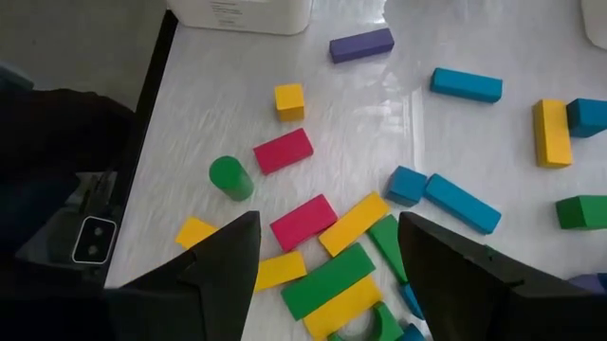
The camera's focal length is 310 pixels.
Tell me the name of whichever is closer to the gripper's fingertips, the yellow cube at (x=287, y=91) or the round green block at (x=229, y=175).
the round green block
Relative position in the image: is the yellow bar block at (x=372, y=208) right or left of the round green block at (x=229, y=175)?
right
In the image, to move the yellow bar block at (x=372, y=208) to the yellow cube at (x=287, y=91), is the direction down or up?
up
